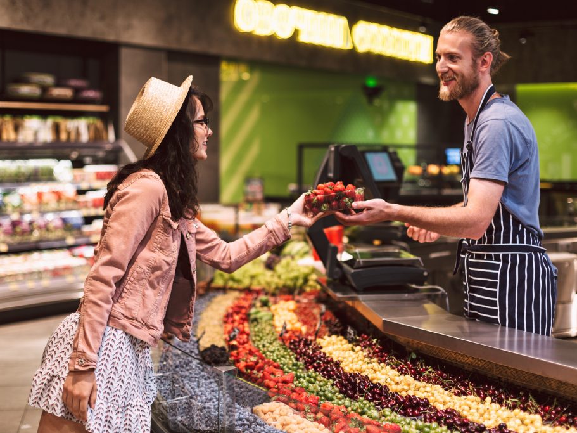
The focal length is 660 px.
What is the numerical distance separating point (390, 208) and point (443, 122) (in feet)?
39.5

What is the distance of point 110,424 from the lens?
2071 mm

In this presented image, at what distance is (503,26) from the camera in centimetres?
1286

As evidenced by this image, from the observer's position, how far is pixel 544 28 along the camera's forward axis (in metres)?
12.9

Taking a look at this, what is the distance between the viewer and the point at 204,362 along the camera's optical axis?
2.98 meters

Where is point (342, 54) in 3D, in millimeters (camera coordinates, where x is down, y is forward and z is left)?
(-2772, 11304, -921)

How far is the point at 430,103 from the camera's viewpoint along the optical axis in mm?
13702

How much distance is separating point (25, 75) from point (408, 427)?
21.0ft

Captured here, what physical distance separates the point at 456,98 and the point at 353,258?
119cm

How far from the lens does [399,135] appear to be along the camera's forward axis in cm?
1369

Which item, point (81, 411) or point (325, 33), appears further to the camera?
point (325, 33)

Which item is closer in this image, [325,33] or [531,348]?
[531,348]

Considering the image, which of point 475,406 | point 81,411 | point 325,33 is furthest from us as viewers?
point 325,33

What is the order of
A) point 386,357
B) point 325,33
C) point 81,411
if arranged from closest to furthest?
point 81,411 → point 386,357 → point 325,33

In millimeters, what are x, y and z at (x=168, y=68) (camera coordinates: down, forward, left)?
(-1950, 8735, 1590)

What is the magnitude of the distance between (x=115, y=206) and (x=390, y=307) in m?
1.51

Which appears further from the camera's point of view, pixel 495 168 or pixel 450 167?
pixel 450 167

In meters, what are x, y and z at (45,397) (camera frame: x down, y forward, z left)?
(0.57, 2.07, 0.76)

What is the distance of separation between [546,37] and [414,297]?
11.4 m

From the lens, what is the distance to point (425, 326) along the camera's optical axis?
2636mm

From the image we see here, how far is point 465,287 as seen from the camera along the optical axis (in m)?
2.72

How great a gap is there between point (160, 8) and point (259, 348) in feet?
19.8

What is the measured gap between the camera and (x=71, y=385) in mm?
1976
